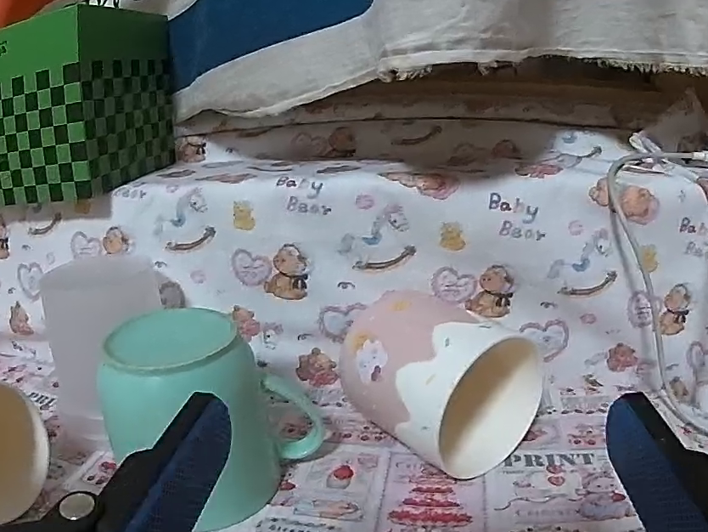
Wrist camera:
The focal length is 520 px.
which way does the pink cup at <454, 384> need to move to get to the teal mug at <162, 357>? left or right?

left

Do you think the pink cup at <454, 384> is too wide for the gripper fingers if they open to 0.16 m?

no

